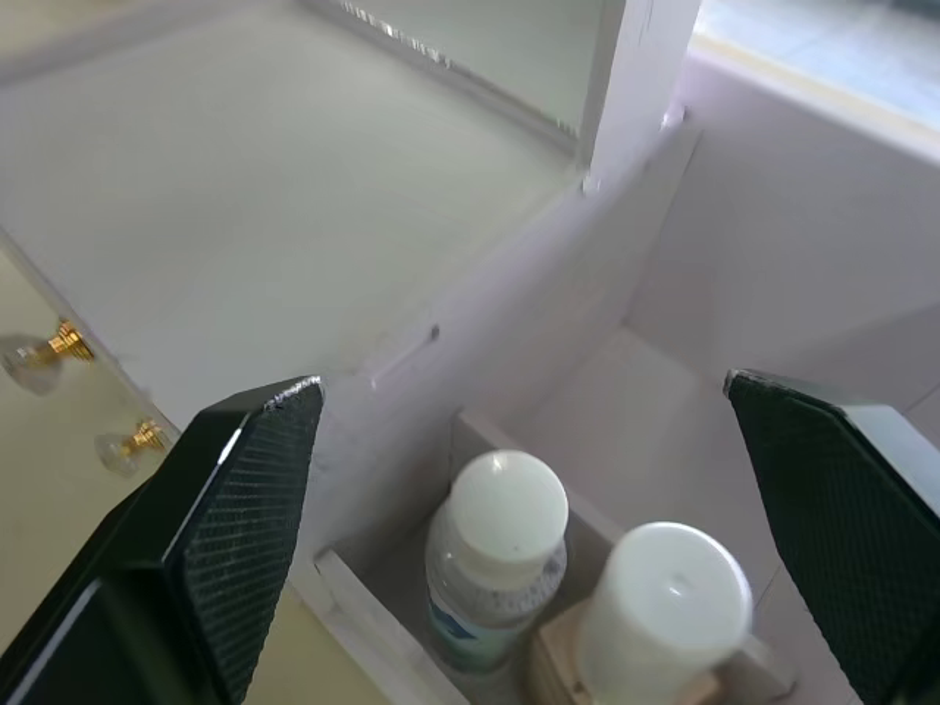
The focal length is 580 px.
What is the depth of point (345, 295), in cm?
13.1
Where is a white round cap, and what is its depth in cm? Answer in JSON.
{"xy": [507, 505], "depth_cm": 11.8}
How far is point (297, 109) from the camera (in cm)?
18.1
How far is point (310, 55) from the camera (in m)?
0.20
